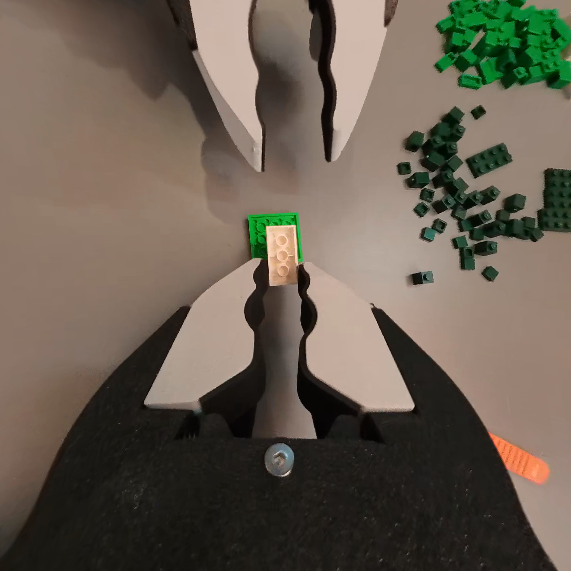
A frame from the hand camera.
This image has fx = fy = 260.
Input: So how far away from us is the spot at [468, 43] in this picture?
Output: 19.0 centimeters
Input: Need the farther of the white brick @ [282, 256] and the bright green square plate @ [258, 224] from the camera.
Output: The bright green square plate
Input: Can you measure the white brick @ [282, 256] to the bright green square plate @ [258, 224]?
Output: 3.6 centimeters
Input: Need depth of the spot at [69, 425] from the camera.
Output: 14.5 centimeters
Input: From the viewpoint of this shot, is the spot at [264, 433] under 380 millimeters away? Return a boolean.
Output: True
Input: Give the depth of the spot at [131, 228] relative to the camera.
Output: 15.8 centimeters
